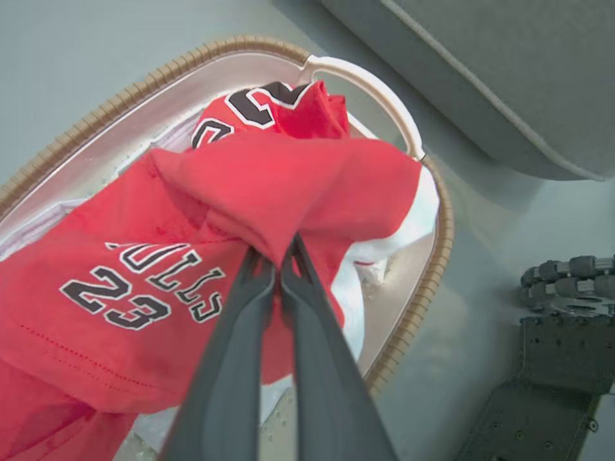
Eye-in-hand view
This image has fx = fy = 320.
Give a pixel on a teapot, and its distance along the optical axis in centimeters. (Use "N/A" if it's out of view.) N/A
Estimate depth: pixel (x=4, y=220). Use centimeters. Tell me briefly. About 15.1 cm from the camera.
